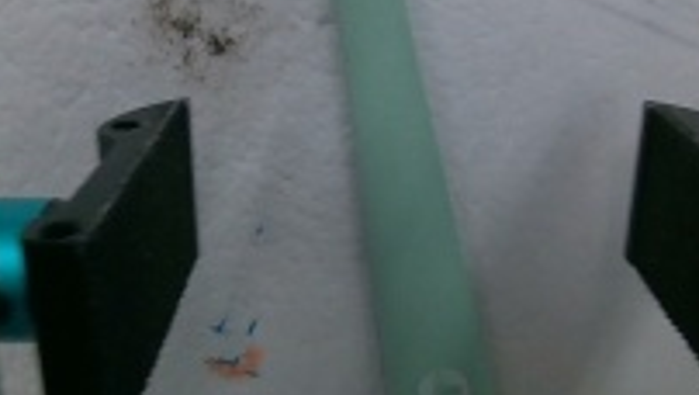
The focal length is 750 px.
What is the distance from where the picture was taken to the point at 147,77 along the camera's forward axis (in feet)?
0.367

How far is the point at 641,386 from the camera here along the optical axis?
0.400 ft

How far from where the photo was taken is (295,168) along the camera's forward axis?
0.376ft

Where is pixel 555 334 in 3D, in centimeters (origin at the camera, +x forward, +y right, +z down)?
(12.0, 3.2, 2.1)

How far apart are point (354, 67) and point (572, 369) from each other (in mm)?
58

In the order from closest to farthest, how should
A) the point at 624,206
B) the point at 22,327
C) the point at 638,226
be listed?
the point at 22,327 < the point at 638,226 < the point at 624,206

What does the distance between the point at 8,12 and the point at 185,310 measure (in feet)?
0.172

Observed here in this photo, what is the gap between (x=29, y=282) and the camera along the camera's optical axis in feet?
0.212

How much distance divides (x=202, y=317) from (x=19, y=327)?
0.048 m

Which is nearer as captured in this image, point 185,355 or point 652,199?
point 652,199

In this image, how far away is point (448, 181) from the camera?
11.5cm

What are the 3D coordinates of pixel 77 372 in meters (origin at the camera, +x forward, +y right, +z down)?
(0.067, -0.024, 0.015)

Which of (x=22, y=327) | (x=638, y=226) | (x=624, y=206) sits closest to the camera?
(x=22, y=327)

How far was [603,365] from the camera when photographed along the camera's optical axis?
121 millimetres

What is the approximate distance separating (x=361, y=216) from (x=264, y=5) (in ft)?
0.115

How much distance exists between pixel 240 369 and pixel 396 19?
0.059 m

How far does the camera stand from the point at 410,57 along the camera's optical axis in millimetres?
111

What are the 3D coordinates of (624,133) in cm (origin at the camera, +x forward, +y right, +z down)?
(11.4, 4.2, -1.0)

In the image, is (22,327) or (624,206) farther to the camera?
(624,206)

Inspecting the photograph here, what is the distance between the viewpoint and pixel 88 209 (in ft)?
0.225

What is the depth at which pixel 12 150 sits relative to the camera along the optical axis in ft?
0.373

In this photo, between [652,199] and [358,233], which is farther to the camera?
[358,233]

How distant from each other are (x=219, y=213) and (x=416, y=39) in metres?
0.040
